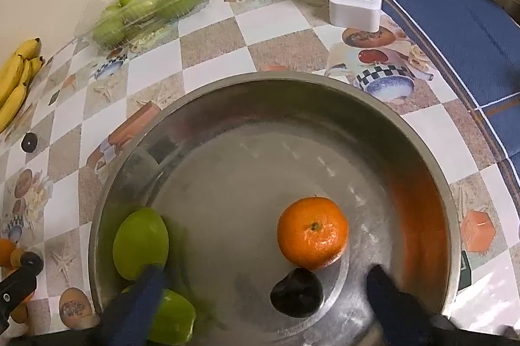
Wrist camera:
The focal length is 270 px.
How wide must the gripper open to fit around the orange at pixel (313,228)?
1.5 inches.

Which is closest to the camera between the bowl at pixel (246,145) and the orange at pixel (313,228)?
The orange.

